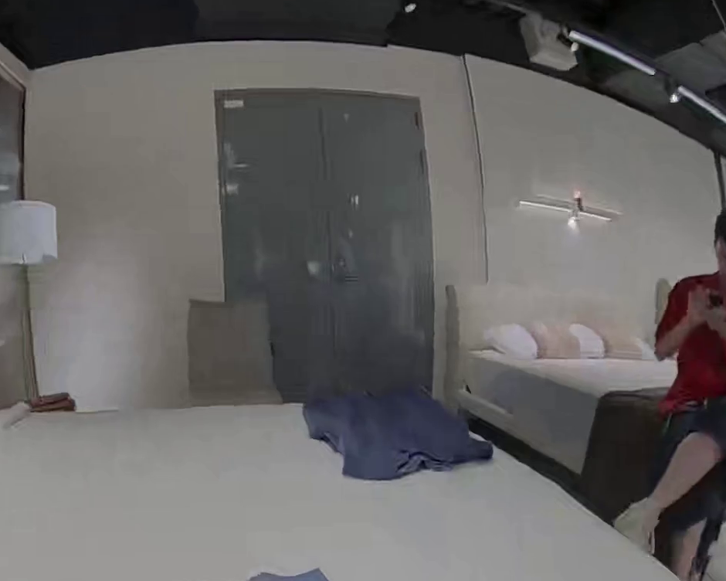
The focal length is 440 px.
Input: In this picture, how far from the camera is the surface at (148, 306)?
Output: About 258.3 centimetres from the camera.
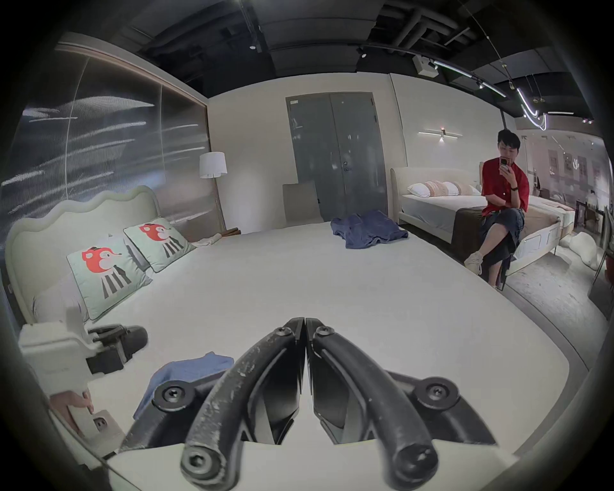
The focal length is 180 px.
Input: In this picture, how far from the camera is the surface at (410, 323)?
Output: About 32.9 centimetres from the camera.
